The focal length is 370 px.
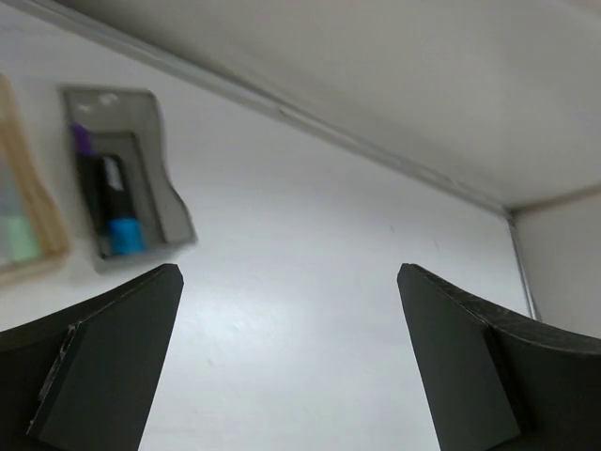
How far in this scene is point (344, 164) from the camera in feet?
1.879

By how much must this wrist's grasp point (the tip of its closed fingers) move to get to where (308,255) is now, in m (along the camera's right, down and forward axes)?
(0.013, 0.015, 0.327)

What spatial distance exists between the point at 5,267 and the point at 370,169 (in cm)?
48.6

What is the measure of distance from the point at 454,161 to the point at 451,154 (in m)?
0.026

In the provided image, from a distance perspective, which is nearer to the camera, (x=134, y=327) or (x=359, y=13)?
(x=134, y=327)

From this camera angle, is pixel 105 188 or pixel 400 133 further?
pixel 400 133

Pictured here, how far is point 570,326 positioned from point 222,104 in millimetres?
778

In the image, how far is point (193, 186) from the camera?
42.1 cm

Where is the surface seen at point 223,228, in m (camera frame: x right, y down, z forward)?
(-0.092, -0.002, 0.423)

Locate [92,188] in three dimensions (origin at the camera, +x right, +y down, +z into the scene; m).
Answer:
(-0.197, -0.040, 0.341)

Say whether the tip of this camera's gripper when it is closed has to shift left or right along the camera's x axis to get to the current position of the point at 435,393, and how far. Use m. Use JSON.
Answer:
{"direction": "right", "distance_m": 0.046}

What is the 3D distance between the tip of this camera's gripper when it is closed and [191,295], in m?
0.259

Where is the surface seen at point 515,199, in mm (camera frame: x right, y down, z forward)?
(469, -69, 806)

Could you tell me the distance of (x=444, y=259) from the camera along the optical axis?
631mm

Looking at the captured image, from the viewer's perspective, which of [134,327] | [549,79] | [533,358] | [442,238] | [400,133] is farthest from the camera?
[442,238]

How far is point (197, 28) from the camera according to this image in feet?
1.463

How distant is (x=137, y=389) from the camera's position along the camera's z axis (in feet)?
0.370

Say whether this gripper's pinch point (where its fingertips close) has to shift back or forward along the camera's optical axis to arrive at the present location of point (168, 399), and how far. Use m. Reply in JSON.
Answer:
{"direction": "forward", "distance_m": 0.186}

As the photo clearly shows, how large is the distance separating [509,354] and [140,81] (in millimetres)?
470

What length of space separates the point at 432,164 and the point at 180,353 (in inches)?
21.82

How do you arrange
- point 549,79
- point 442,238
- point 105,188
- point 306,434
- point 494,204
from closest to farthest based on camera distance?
point 105,188, point 306,434, point 549,79, point 442,238, point 494,204

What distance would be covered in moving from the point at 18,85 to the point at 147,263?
0.213 m

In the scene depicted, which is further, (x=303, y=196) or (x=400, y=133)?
(x=400, y=133)

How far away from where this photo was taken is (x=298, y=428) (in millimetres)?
392

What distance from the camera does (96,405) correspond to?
9.0 cm

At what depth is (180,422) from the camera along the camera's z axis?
335 mm

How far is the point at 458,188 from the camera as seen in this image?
0.735m
